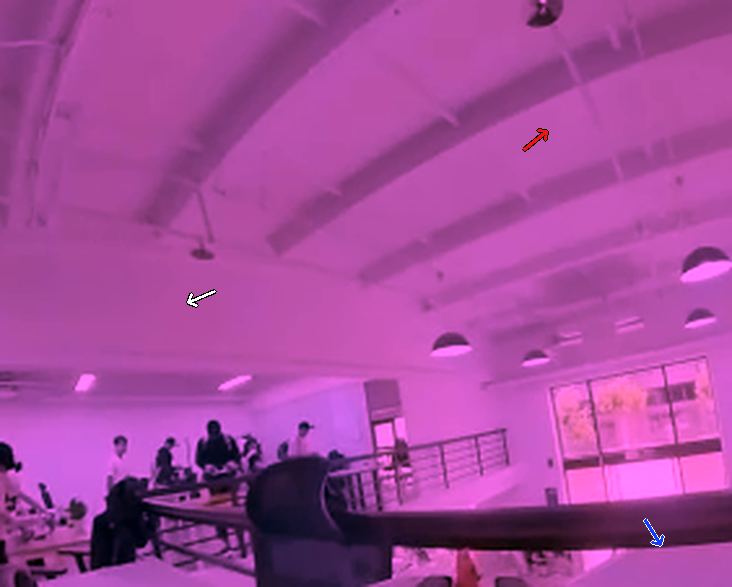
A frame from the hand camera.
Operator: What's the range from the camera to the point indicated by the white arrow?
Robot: From the lens, the point indicated by the white arrow is about 4.34 metres away.
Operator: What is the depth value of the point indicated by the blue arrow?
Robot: The scene depth at the point indicated by the blue arrow is 0.39 metres.
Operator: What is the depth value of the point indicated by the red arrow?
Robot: The camera is separated from the point indicated by the red arrow by 3.32 metres.
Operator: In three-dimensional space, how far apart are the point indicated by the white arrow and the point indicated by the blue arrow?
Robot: The segment joining the point indicated by the white arrow and the point indicated by the blue arrow has a length of 4.61 metres.
